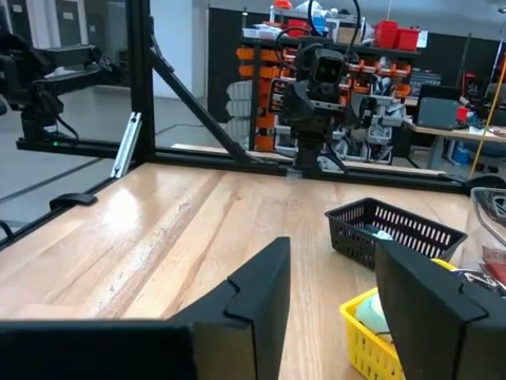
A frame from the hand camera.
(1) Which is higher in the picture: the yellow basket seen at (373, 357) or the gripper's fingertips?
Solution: the gripper's fingertips
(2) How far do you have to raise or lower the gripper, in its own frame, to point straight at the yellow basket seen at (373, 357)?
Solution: down 0.153 m
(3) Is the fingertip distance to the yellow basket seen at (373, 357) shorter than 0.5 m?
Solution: yes
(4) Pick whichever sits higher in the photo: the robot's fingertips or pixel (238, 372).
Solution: the robot's fingertips
